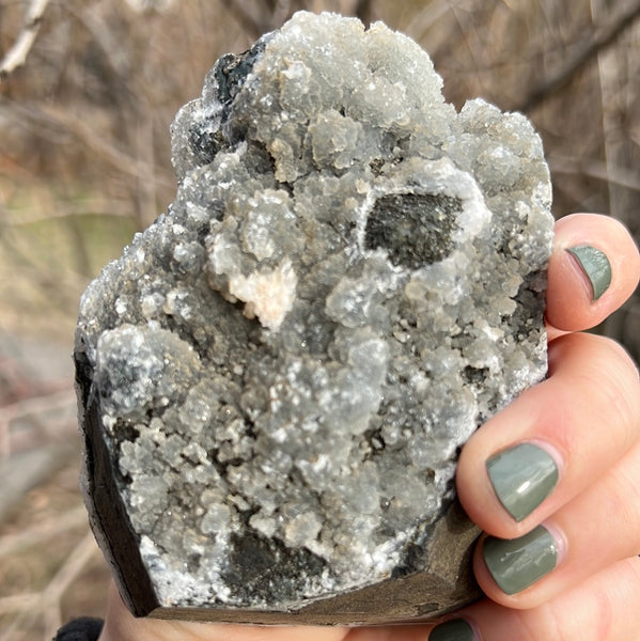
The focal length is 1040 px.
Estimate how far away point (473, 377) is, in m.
0.15
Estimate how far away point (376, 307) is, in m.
0.15
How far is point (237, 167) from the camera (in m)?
0.16
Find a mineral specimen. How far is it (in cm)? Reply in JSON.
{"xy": [314, 338], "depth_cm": 14.8}
